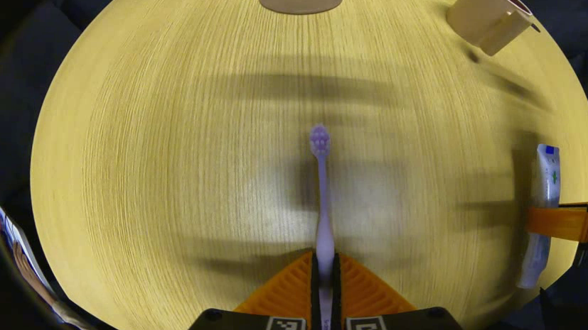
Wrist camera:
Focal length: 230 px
Find the depth of the spot at pixel [294, 161].
Answer:
17.5 cm
Is the distance from the camera to the spot at pixel [252, 284] greater than the distance to the spot at pixel [327, 75]? Answer yes or no.
Answer:
No
I need the actual distance from the spot at pixel [462, 152] to the spot at pixel [294, 161], not the on-screen one.
Answer:
15.6 cm
How far into the scene is the spot at pixel [462, 152], counting from the camera?
Answer:
16.9 cm
